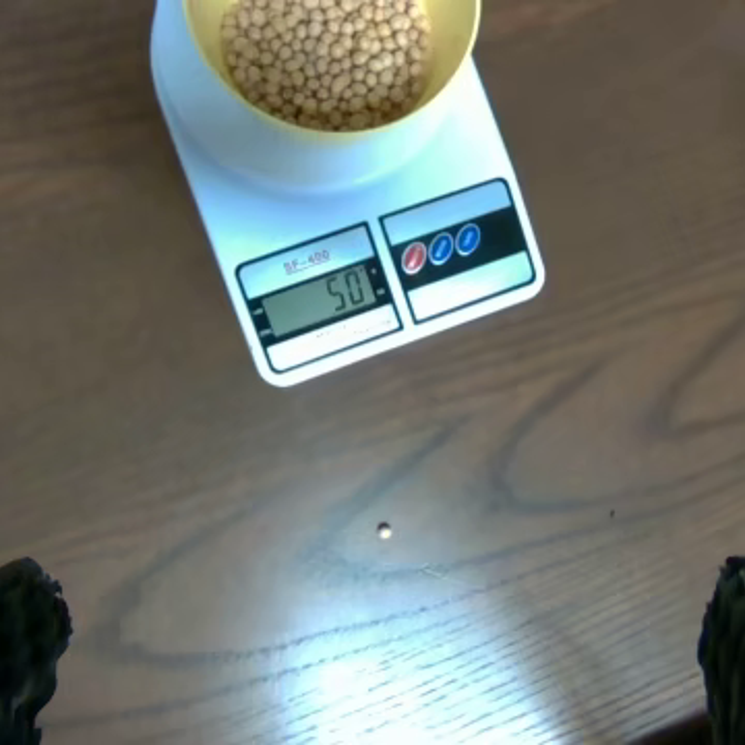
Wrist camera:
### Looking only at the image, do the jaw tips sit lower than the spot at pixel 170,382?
yes

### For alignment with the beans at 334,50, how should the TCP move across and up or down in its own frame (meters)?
left 0.025 m, then up 0.070 m

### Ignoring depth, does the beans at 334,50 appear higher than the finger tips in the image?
yes

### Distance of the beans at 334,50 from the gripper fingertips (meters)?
0.271 m

